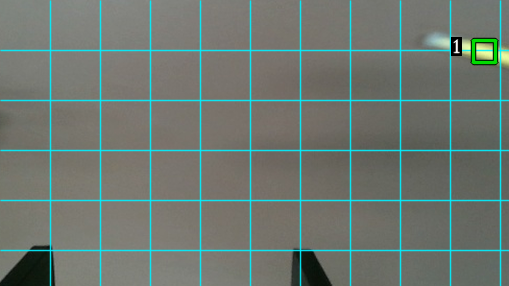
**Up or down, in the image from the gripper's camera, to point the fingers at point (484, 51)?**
Up

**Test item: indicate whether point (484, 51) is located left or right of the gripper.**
Right

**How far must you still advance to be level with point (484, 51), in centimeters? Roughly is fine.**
About 29 centimetres

